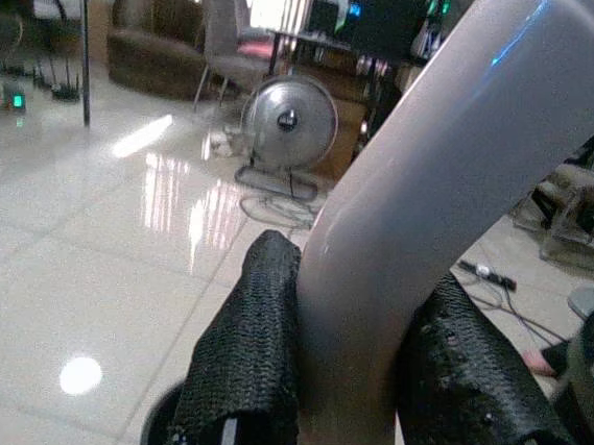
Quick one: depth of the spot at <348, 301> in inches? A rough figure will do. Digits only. 3
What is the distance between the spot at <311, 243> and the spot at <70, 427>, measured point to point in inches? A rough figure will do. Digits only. 34
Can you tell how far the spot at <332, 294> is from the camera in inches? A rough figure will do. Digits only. 3
